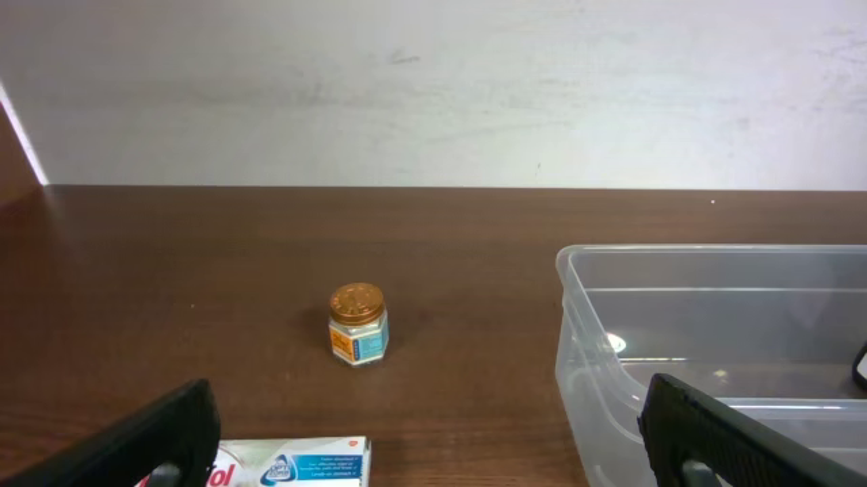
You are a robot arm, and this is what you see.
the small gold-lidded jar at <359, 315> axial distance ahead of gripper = 0.192 m.
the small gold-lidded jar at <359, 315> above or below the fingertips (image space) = Above.
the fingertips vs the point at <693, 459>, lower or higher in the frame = Higher.
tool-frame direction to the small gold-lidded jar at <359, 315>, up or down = Down.
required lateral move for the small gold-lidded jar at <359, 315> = Left.
